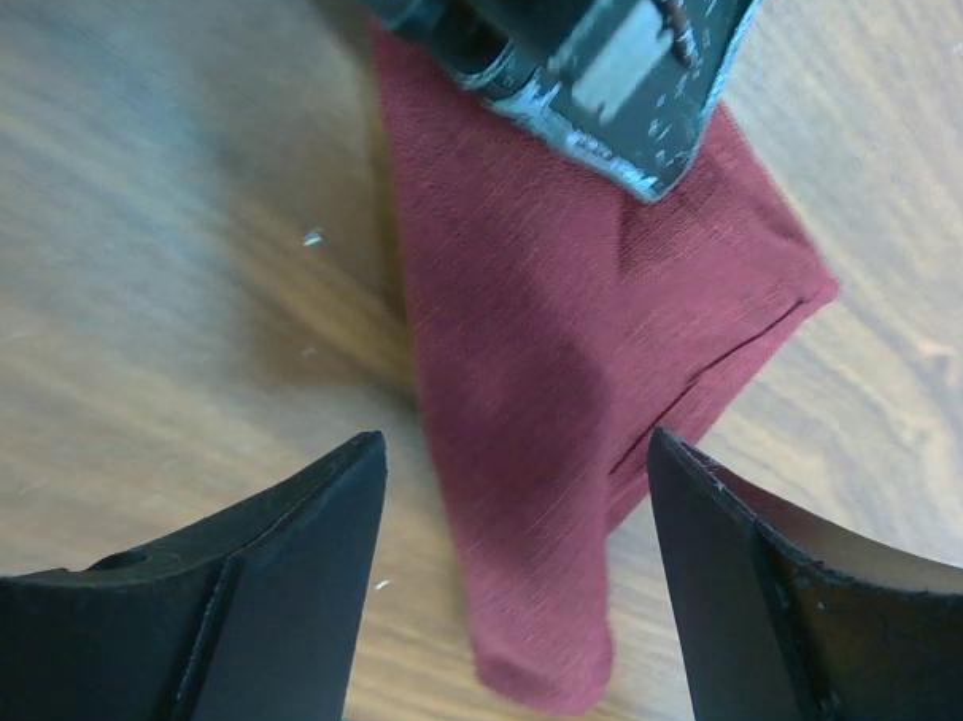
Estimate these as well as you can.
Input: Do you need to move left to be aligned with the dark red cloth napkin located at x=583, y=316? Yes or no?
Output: no
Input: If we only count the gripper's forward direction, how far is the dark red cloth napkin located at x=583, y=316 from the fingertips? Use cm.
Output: approximately 3.4 centimeters
